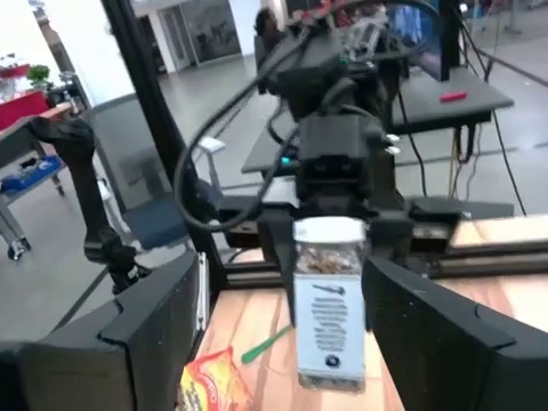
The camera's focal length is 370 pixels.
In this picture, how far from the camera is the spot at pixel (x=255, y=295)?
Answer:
About 78.0 centimeters
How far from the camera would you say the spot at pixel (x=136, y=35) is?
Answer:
About 57.0 centimeters
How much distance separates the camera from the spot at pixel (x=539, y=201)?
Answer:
About 228.7 centimeters
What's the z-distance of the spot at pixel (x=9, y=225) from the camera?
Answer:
About 310.1 centimeters
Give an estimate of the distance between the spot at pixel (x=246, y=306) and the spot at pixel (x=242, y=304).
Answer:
About 1.0 centimeters
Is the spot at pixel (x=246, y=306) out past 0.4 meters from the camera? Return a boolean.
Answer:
True
